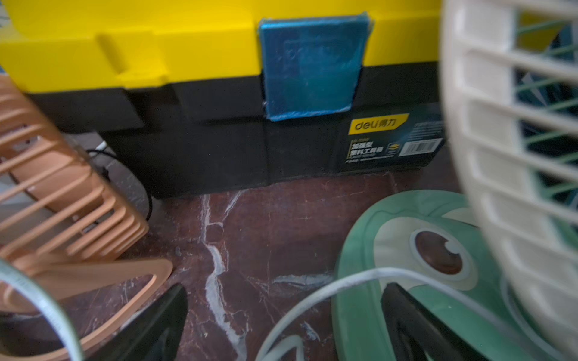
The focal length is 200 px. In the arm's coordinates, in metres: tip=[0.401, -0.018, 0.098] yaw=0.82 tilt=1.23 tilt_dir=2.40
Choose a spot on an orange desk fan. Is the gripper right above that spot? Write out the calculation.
Orange desk fan: at (69, 223)
Spot straight below the gripper: (286, 329)
Offset right in the image: about -0.119 m
Offset up in the image: about 0.029 m
Image right, in the arm's axes = (cos(yaw), sin(yaw)) = (cos(0.82), sin(0.82)) = (0.682, 0.731)
Image up, in the arm's axes = (-sin(yaw), cos(yaw)) = (-0.731, 0.682)
Move = offset right * image right + offset up * image up = -0.119 * (0.682, 0.731) + 0.029 * (-0.731, 0.682) = (-0.102, -0.067) m
Target = tip + move = (0.401, -0.018) + (-0.102, -0.067) = (0.299, -0.085) m
Distance to move = sqrt((-0.102)^2 + (-0.067)^2) = 0.122 m
Lined up (within 0.02 m)? 0.122 >= 0.02, so no
